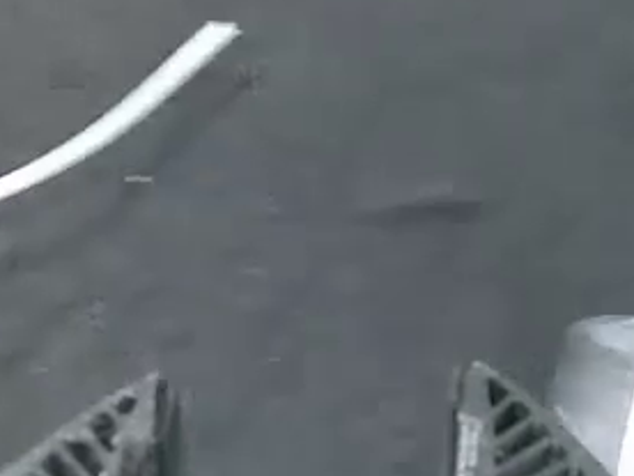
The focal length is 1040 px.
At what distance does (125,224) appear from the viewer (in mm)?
250

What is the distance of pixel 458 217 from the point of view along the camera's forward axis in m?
0.25

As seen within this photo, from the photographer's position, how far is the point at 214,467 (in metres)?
0.22

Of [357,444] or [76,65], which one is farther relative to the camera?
[76,65]

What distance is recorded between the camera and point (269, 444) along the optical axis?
0.22 metres

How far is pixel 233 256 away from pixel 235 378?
32mm

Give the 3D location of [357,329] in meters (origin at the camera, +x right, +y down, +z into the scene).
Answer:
(0.009, 0.020, 0.228)

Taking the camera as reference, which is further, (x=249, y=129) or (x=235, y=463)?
(x=249, y=129)

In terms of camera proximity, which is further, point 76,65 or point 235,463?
point 76,65

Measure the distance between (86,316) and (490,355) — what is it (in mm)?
91

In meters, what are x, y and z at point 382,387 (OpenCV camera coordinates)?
(0.014, 0.032, 0.221)

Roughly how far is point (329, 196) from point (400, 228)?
0.02 meters

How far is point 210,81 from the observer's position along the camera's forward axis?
0.27 m

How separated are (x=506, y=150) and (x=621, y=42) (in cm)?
4.1

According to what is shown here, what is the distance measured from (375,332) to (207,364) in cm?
3.8

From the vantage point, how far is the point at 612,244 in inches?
9.48

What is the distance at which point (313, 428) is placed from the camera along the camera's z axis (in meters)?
0.22

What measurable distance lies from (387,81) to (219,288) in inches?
2.77

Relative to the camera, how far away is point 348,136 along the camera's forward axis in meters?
0.26

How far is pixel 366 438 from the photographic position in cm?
21.6

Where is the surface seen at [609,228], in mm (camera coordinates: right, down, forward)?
(67, -2, 243)
